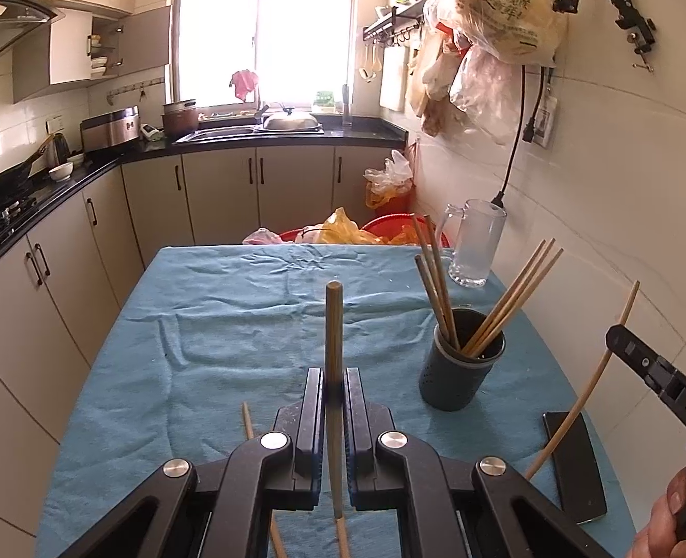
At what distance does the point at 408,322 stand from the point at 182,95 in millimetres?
2060

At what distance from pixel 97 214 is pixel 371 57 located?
1652mm

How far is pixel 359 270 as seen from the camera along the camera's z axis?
1.912ft

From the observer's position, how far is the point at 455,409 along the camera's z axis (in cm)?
34.4

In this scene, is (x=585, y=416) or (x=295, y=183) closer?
(x=585, y=416)

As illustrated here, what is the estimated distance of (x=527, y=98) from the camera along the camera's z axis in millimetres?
556

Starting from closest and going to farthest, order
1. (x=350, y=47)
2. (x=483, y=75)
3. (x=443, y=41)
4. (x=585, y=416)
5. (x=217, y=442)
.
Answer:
(x=217, y=442)
(x=585, y=416)
(x=483, y=75)
(x=443, y=41)
(x=350, y=47)

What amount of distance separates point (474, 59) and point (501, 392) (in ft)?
2.296

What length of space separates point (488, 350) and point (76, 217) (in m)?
1.409

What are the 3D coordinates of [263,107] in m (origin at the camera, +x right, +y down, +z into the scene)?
(-0.435, -0.967, 1.562)

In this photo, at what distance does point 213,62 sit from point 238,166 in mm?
923

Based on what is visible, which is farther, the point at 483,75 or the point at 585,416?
the point at 483,75

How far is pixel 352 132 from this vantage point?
1494 mm

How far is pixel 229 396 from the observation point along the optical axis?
0.340 meters

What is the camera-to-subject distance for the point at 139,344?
1.258 feet

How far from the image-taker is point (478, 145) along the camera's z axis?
0.820 m

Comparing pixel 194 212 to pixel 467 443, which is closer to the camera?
pixel 467 443

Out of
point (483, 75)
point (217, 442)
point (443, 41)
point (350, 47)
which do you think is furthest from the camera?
point (350, 47)

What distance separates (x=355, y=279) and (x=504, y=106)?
55.6cm

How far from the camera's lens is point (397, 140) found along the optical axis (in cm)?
140.9

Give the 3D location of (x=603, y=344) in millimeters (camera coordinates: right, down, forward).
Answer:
(470, 110, 420)

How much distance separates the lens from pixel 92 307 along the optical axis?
41.72 inches

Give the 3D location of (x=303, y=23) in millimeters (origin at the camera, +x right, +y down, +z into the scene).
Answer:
(-224, -1582, 1485)
